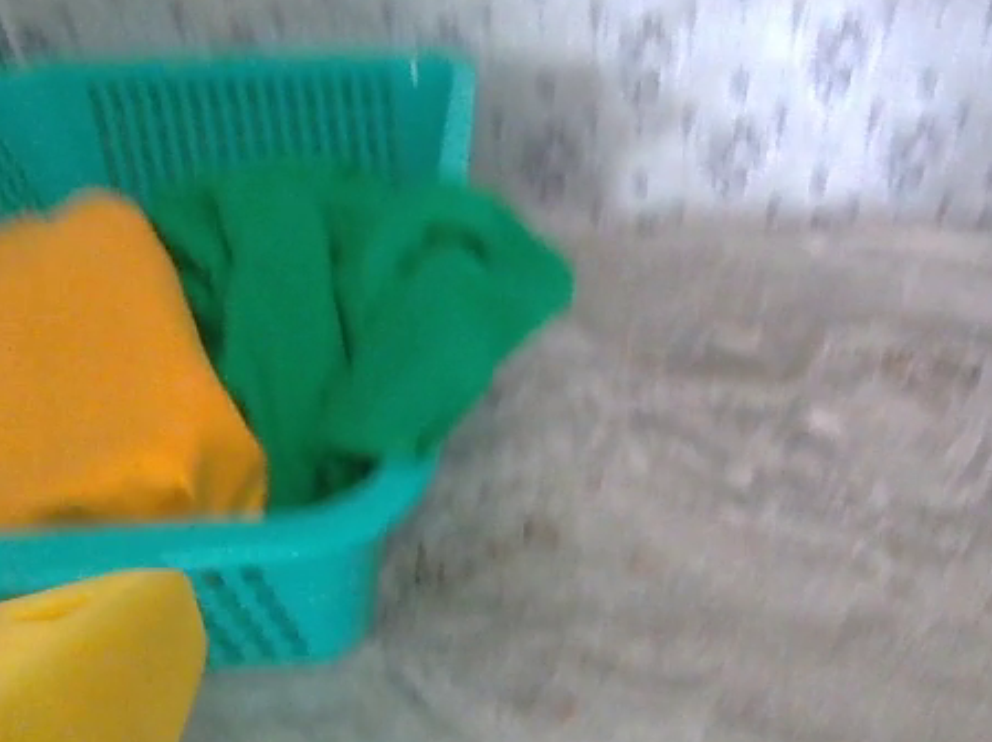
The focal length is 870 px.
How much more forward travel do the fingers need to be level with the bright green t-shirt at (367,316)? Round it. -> 19 cm.
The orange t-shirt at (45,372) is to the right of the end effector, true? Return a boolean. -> False
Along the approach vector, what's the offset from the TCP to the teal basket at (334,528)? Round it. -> 10 cm.
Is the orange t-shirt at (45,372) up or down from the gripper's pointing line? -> Down.
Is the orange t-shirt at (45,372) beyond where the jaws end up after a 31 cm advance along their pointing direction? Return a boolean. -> False
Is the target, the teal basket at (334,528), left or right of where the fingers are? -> Left.
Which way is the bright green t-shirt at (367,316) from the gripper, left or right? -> Left.
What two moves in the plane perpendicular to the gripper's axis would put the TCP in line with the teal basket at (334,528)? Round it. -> Left 7 cm, down 7 cm.
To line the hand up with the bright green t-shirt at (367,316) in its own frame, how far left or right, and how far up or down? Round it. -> Left 9 cm, down 6 cm.
